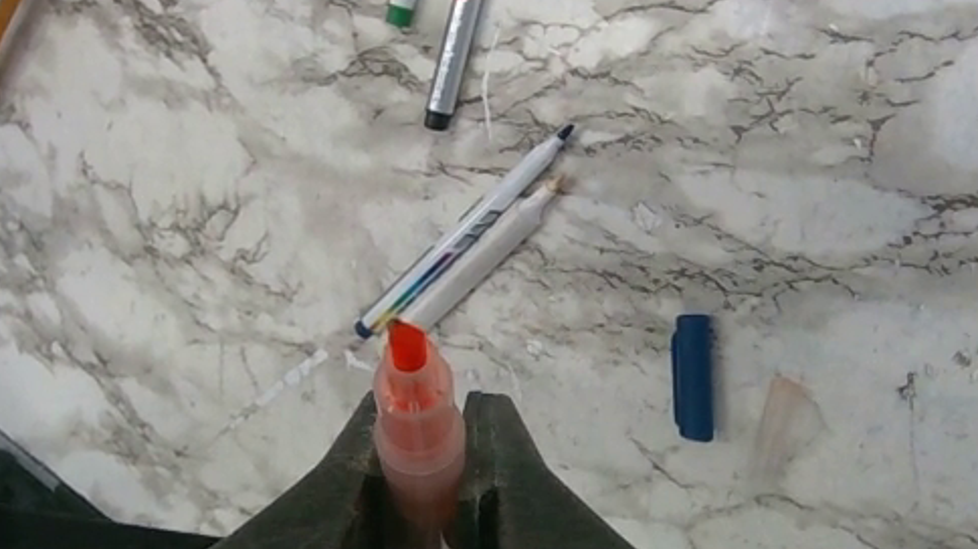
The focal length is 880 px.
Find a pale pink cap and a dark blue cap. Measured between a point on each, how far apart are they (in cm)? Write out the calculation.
Pale pink cap: pixel (783, 416), depth ≈ 28.3 cm
Dark blue cap: pixel (694, 376), depth ≈ 29.0 cm
Offset across the image ≈ 3.0 cm
Depth offset = 29.0 - 28.3 = 0.7 cm
Total distance = √(offset across the image² + depth offset²) = √(3.0² + 0.7²) = 3.1 cm
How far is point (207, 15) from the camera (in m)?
0.431
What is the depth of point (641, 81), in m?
0.298
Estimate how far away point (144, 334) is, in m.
0.498
